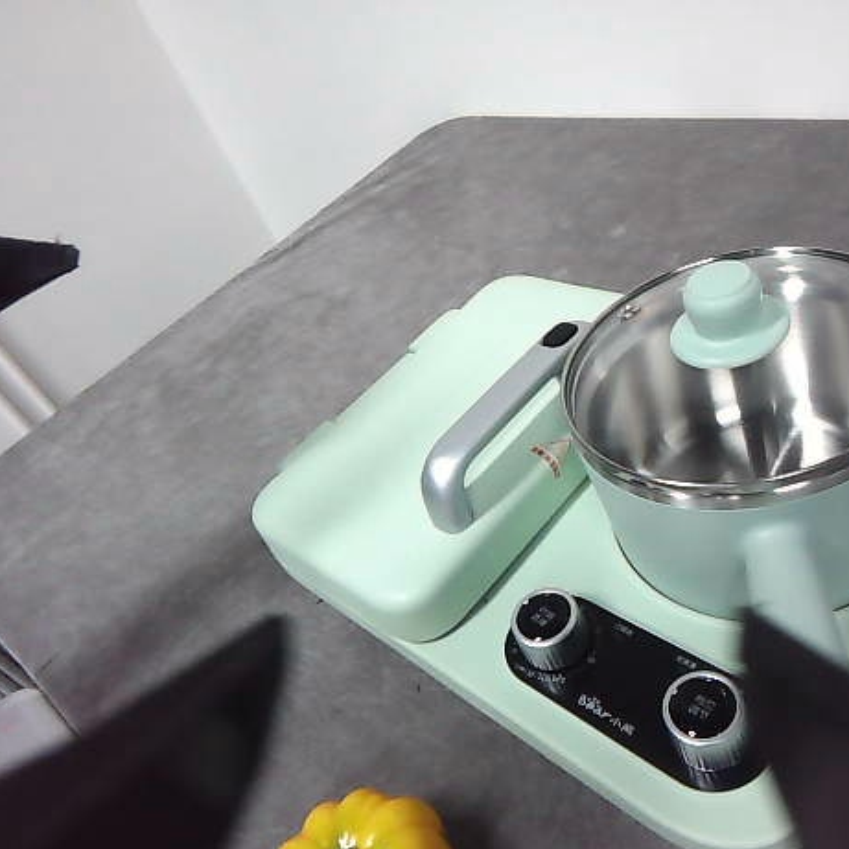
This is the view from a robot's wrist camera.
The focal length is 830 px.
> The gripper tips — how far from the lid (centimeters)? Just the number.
25.2
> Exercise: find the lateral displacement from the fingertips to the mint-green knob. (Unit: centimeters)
right 8.9
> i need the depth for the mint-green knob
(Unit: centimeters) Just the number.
33.2
